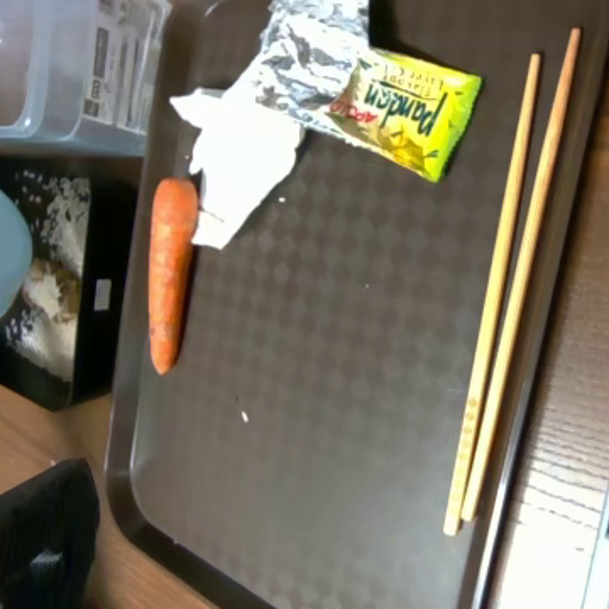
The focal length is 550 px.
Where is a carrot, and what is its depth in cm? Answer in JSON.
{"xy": [175, 222], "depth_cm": 36.1}
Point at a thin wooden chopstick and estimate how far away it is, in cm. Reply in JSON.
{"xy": [547, 166], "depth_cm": 25.4}
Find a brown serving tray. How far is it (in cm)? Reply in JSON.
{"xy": [283, 447], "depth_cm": 34.1}
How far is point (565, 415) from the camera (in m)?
0.257
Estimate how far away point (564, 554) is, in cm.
25.7
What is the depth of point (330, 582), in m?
0.323
